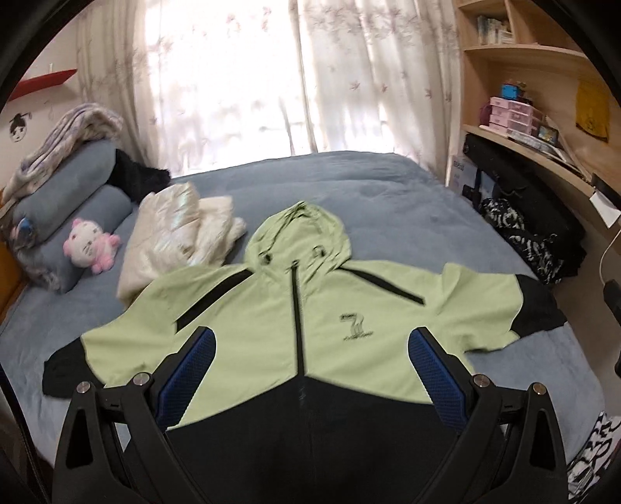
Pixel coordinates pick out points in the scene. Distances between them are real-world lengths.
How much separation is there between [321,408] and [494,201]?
1092mm

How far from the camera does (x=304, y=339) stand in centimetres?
38.3

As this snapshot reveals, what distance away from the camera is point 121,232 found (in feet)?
2.529

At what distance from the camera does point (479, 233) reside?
57.3 centimetres

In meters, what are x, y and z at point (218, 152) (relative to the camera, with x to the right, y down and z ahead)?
(-0.526, -0.635, 1.199)

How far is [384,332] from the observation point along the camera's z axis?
0.377 m

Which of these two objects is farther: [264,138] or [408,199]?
[264,138]

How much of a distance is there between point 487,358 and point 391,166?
90.6cm

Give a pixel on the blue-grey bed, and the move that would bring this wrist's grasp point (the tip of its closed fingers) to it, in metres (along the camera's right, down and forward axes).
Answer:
(349, 186), offset (0.147, -0.312, 0.696)

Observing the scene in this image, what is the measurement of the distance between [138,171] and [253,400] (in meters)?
1.357

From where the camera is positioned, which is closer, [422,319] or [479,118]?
[422,319]

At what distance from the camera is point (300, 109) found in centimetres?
109.1

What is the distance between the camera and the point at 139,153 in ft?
3.530

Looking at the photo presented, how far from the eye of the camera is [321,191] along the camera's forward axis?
31.93 inches

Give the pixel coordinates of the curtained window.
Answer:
(233,78)

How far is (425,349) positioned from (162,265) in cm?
47.8

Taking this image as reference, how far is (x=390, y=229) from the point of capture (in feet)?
2.027

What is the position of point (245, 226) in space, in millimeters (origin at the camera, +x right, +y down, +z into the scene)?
(-176, -100, 634)

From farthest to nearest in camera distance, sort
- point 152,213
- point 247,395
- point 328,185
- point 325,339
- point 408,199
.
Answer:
point 328,185 → point 408,199 → point 152,213 → point 325,339 → point 247,395
